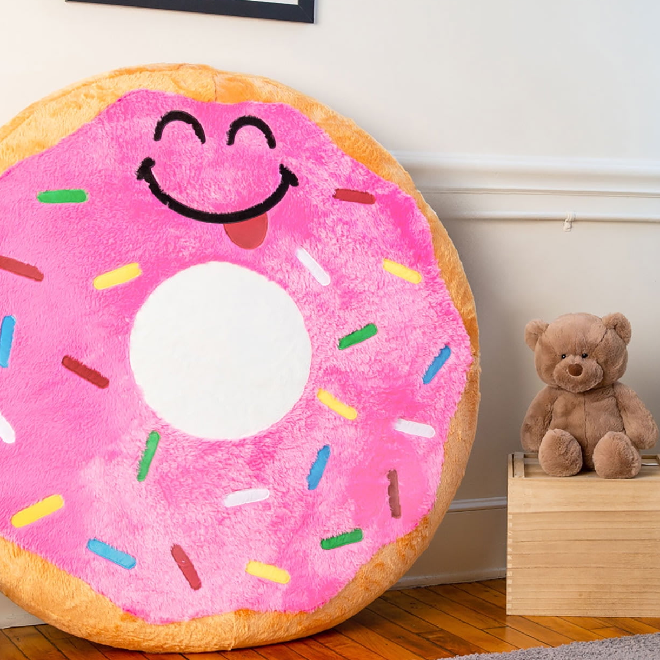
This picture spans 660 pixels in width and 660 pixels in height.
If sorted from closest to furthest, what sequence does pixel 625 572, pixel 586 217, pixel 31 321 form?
pixel 31 321, pixel 625 572, pixel 586 217

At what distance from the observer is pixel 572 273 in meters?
2.42

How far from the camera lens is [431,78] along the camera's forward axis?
2264 millimetres

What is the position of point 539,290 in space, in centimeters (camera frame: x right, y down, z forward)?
(44, -8, 239)

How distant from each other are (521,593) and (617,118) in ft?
3.51

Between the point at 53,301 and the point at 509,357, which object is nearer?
the point at 53,301

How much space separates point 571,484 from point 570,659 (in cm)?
37

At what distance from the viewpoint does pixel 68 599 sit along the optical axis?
1686 mm

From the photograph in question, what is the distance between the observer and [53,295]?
5.64 feet

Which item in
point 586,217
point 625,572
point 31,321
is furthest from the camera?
point 586,217

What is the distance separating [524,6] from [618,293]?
65 centimetres

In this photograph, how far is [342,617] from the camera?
6.18 ft

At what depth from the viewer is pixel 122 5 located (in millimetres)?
1951

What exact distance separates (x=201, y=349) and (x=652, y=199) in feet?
3.94

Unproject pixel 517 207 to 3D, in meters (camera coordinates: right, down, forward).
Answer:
(0.39, -0.26, 2.35)

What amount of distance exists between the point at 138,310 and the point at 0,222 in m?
0.26

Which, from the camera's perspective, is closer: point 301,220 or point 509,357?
point 301,220

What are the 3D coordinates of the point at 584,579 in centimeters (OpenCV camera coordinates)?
(46, 45, 204)

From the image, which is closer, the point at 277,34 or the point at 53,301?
the point at 53,301

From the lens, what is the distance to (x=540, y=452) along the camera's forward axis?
6.82 feet

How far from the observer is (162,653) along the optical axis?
5.82 ft

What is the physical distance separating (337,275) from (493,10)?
2.55 ft

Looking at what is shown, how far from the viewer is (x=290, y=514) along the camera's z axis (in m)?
1.83
